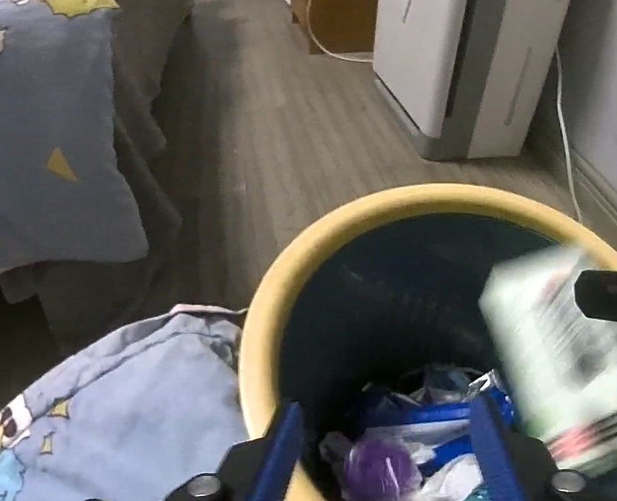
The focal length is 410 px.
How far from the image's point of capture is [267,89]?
3.296 ft

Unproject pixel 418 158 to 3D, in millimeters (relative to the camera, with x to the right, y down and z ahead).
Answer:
(208, -182, 763)

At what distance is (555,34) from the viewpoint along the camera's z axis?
1.869 ft

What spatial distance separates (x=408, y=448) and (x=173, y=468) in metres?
0.21

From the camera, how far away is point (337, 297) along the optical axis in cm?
26.1

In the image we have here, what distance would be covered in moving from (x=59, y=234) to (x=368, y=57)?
1081 millimetres

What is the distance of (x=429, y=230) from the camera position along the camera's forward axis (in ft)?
0.89

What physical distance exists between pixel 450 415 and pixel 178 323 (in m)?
0.24

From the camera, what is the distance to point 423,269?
29.4cm

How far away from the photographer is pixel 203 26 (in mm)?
1558

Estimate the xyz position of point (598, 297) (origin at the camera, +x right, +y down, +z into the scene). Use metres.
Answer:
(0.104, 0.014, 0.121)

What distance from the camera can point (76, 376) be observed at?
0.681 ft

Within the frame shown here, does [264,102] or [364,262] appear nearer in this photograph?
[364,262]

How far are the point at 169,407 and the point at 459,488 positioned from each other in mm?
231

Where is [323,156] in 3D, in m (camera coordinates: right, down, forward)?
(0.025, -0.180, 0.771)

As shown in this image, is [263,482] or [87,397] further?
[87,397]

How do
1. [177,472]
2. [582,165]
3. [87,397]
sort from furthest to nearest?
[582,165] → [87,397] → [177,472]

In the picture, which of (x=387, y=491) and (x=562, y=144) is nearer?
(x=387, y=491)

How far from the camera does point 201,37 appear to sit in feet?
4.67

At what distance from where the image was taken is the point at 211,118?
35.75 inches

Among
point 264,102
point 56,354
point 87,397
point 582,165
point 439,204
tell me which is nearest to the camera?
point 87,397

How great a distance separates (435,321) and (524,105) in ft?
1.91

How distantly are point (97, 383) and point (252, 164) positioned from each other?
0.61 m
